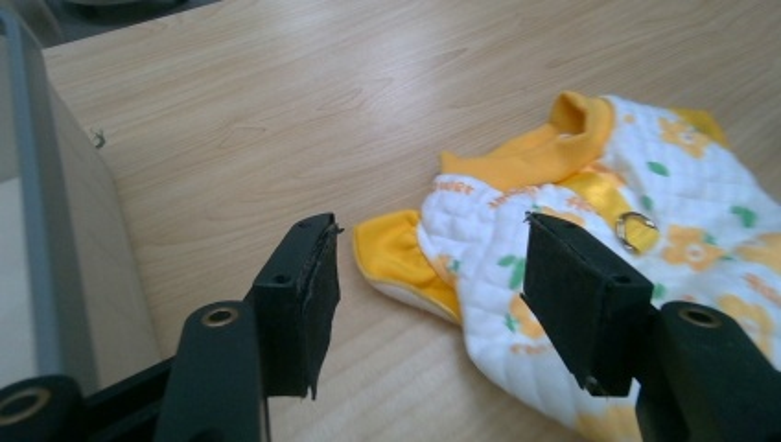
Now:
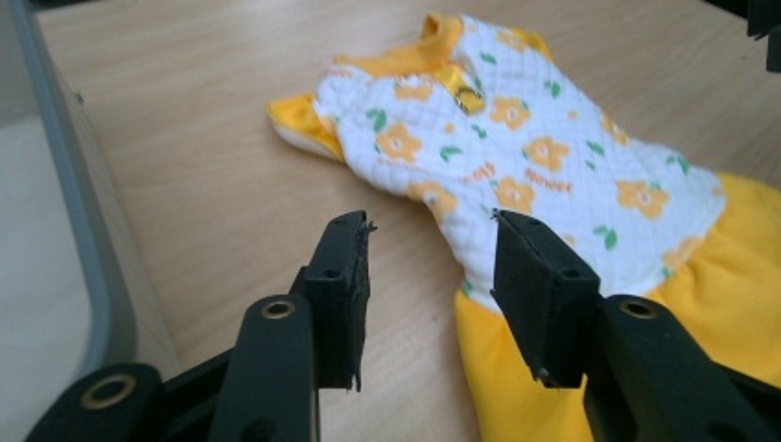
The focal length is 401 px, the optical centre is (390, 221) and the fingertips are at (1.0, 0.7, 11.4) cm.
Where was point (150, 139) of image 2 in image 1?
[175, 185]
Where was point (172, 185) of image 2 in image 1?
[195, 243]
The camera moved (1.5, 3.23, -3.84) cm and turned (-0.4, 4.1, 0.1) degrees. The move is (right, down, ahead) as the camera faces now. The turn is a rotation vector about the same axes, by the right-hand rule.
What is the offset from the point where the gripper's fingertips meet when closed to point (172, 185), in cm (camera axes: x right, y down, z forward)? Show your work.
Same point in image 1: (195, 243)
Lens distortion: small
Corrected for the turn = (195, 243) rotated by (0.4, -4.1, -0.1) degrees = (158, 241)
Shift in y = 241 - 185 = 56 px
Pixels from centre = 241 - 221 = 20 px
Depth = (focal length · move down - pixels from centre · move ahead) / shift = (401 · 3.23 - 20 · (-3.84)) / 56 = (1295.23 - (-76.8)) / 56 = 1372.03 / 56 = 24.5 cm
Right of the camera = (x - centre x) · depth / focal length = (172 - 390) · 24.5 / 401 = -13.3 cm
Down from the camera = (y - centre y) · depth / focal length = (185 - 221) · 24.5 / 401 = -2.2 cm
From the fingertips = (right, down, depth) - fingertips = (-13.3, -2.2, 24.5) - (1.0, 0.7, 11.4) = (-14.3, -2.9, 13.1) cm
Between the fingers? no
